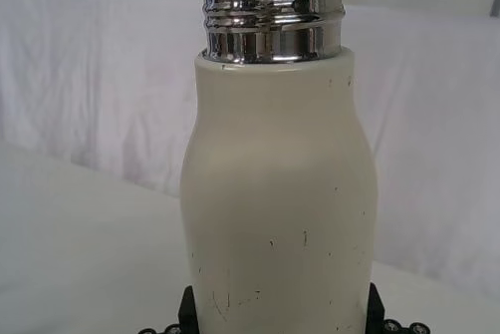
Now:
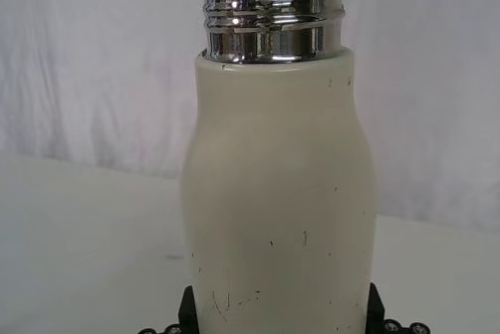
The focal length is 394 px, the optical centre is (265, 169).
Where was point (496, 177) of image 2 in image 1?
out of view
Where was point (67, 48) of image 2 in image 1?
[115, 66]
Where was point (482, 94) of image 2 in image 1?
out of view
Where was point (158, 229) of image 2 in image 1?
[182, 252]
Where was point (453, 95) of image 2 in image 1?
[476, 164]
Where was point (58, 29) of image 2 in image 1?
[110, 47]
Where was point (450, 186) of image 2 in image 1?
[463, 250]
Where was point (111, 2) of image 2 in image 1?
[164, 31]
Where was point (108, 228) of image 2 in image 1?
[134, 244]
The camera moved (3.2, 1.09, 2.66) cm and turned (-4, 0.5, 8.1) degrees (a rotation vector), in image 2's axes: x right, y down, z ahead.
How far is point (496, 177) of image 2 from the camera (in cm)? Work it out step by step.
In image 1: out of view, so can't triangulate
Depth by eye ~ 47.4 cm
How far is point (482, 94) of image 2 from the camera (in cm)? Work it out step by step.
In image 1: out of view, so can't triangulate
Depth by eye ~ 44.5 cm
